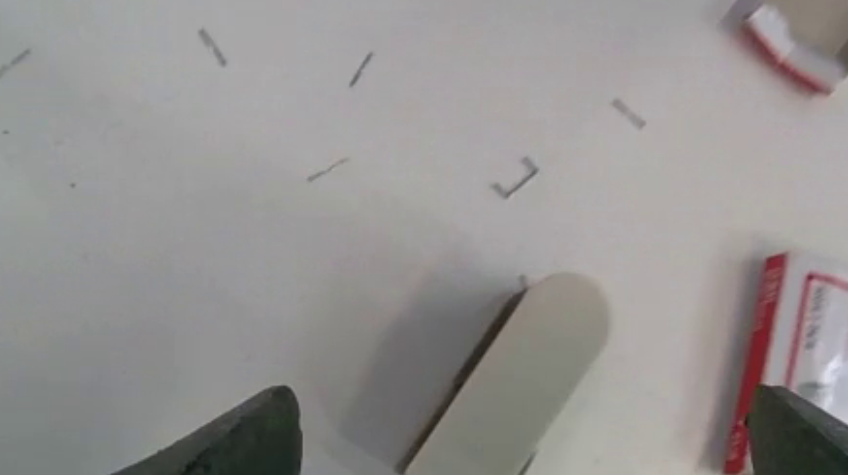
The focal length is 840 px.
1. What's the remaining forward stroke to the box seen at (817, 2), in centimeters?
18.2 centimeters along the approach axis.
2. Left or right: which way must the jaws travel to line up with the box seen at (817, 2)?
I'd say right.
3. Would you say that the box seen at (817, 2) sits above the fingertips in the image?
Yes.
